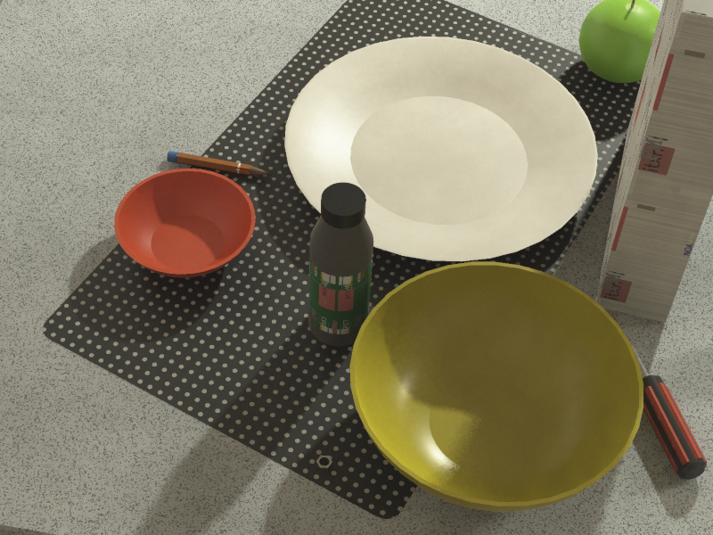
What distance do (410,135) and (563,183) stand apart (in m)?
0.136

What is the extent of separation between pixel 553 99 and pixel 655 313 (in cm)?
22.5

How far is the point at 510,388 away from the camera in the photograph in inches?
36.91

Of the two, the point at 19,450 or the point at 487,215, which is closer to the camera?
the point at 19,450

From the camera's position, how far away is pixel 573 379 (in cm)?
92.7

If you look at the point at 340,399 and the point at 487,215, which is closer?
the point at 340,399

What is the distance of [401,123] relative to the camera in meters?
1.103

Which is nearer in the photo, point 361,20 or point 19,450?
point 19,450

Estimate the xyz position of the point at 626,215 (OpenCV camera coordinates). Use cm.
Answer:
(18.8, -3.6, 90.9)

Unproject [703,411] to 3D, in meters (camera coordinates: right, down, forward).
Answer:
(0.249, 0.103, 0.936)

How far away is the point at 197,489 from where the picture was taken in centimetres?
88.1

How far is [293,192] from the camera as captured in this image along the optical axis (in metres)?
1.055

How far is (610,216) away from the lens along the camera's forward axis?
1051 millimetres

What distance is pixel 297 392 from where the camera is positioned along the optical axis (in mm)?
933

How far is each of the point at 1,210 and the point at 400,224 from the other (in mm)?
315

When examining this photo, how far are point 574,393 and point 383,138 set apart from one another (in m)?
0.290

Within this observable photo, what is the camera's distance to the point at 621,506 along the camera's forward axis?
0.885m
